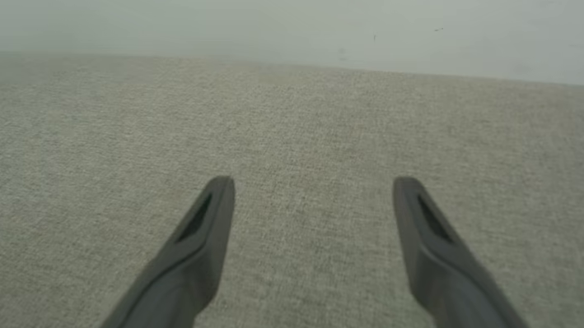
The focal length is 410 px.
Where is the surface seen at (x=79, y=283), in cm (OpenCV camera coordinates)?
(-8.7, 4.9, 16.6)

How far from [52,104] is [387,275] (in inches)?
10.73

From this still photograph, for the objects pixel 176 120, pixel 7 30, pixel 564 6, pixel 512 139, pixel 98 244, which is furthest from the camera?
pixel 7 30

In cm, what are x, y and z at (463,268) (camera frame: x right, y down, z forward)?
(3.3, 2.0, 7.6)

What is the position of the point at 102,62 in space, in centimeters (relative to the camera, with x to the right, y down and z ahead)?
(-17.8, -9.6, 38.5)

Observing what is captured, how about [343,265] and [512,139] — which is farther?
[512,139]

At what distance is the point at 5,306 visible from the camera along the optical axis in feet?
0.529

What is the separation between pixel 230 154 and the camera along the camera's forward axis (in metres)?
0.225

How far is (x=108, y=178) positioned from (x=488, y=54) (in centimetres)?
40.3

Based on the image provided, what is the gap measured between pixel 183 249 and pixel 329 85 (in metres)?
0.233

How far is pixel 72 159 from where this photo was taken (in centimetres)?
23.6

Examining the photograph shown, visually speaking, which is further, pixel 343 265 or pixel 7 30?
pixel 7 30

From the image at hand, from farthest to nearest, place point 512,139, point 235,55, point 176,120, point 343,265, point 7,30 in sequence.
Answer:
point 7,30 > point 235,55 > point 176,120 > point 512,139 > point 343,265

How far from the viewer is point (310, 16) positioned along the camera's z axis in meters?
0.472

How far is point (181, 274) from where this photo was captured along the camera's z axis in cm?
8.0

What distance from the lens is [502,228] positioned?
0.167 m

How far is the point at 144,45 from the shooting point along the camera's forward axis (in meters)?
0.574

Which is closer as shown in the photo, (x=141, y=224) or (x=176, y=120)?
(x=141, y=224)

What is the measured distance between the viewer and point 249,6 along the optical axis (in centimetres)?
48.9

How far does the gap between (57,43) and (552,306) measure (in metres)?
0.708

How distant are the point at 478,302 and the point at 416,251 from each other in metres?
0.017

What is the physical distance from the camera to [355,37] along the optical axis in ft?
1.545

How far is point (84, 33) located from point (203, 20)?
0.205m
